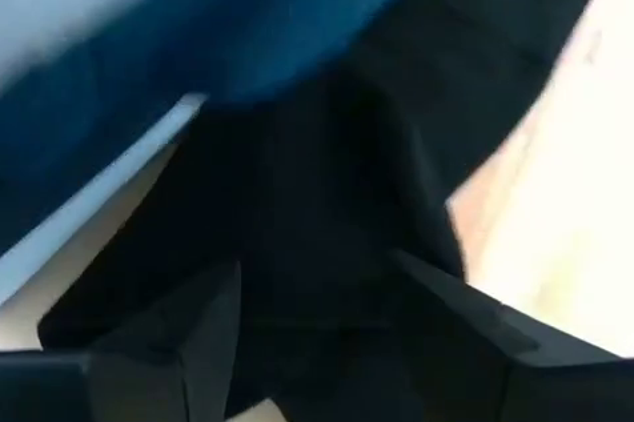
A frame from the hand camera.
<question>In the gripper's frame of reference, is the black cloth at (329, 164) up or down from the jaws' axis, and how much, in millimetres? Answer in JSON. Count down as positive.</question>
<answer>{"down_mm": -13}</answer>
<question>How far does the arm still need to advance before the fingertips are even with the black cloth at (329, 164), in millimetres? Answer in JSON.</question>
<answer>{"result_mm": 54}</answer>
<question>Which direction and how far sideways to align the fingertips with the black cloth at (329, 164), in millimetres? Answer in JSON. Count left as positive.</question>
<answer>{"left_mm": -9}</answer>
